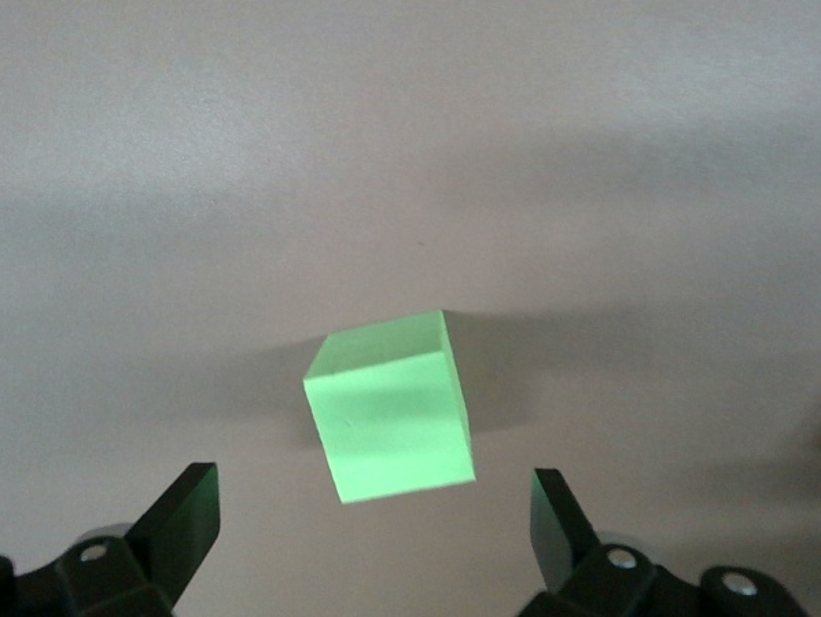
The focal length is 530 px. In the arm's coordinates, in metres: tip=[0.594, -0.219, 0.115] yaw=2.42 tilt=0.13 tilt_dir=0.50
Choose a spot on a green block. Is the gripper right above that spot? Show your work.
Green block: at (382, 384)
Where the gripper would land: (391, 411)
Gap right in the image ≈ -0.004 m
Gap up in the image ≈ 0.012 m
Image right, in the arm's axes = (cos(yaw), sin(yaw)) = (cos(2.42), sin(2.42)) = (-0.751, 0.661)
Image up, in the arm's axes = (-sin(yaw), cos(yaw)) = (-0.661, -0.751)
Move = gap right × image right + gap up × image up = -0.004 × (-0.751, 0.661) + 0.012 × (-0.661, -0.751) = (-0.005, -0.012) m
New position = tip + move = (0.594, -0.219) + (-0.005, -0.012) = (0.589, -0.231) m
Length of the move = √((-0.005)² + (-0.012)²) = 0.013 m
Lined up (within 0.02 m)? 0.013 < 0.02, so yes
